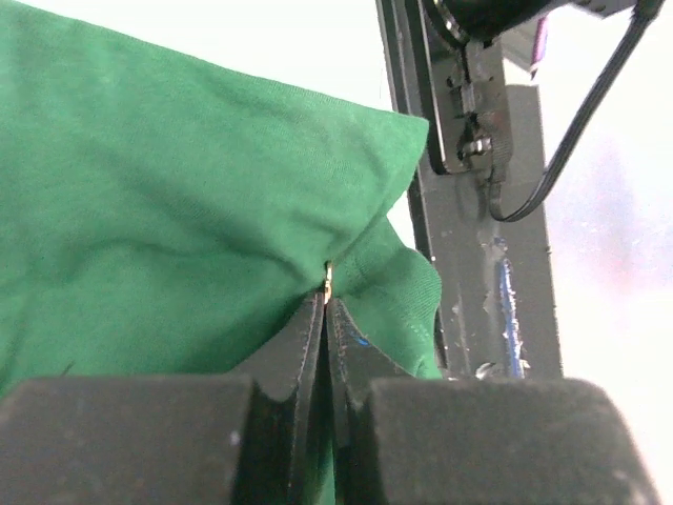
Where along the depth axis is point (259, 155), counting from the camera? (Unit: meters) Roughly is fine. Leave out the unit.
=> 0.12
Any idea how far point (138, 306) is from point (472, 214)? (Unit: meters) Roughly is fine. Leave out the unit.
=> 0.20
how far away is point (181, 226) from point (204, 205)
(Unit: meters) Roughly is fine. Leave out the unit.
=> 0.01
